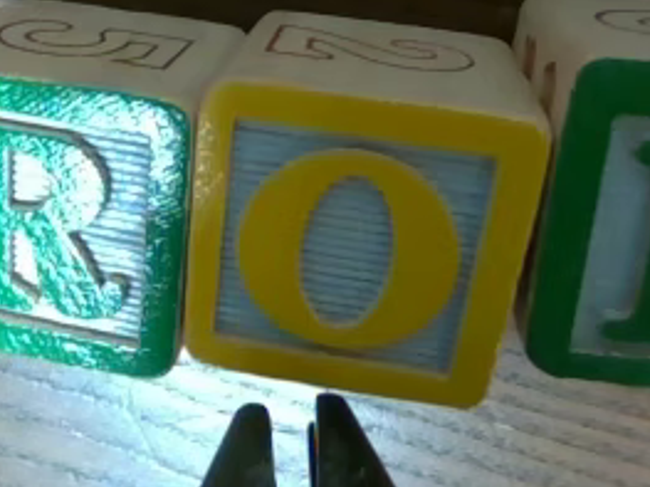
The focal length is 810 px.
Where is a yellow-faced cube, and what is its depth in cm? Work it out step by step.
Pixel: (369, 122)
Edges: (194, 180), (527, 229)
Apparent size = sqrt((527 - 194)**2 + (229 - 180)**2) = 337 px
Physical size ~ 2.9 cm
Depth = focal length * physical size / apparent size = 810 * 2.9 / 337 = 7.0 cm
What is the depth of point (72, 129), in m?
0.072
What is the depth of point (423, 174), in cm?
6.8
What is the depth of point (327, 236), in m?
0.071
